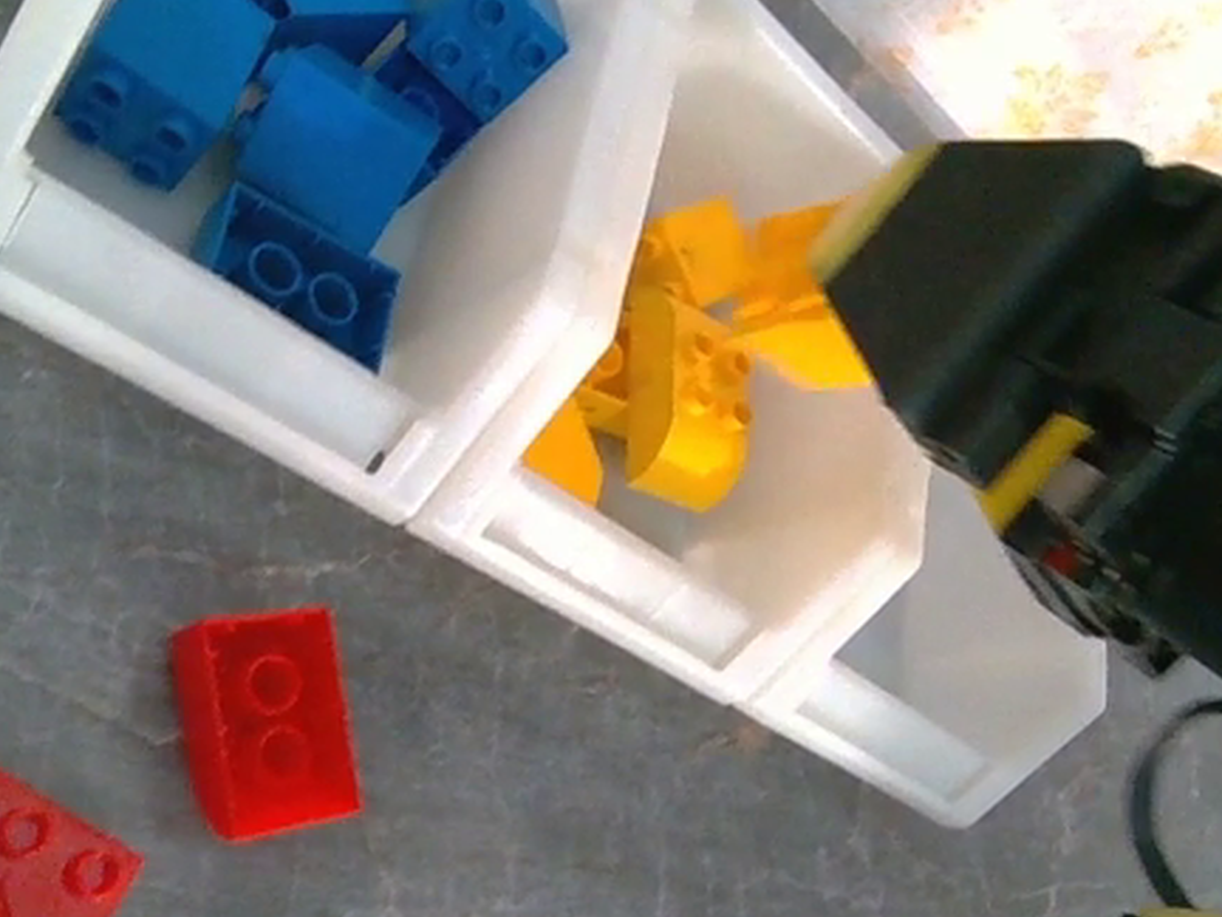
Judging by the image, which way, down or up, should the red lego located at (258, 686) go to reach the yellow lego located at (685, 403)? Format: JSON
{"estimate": "up"}
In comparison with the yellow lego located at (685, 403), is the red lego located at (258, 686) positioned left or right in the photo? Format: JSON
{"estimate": "left"}
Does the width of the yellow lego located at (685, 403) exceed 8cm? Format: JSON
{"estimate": false}
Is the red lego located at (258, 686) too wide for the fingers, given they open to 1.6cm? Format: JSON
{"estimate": true}
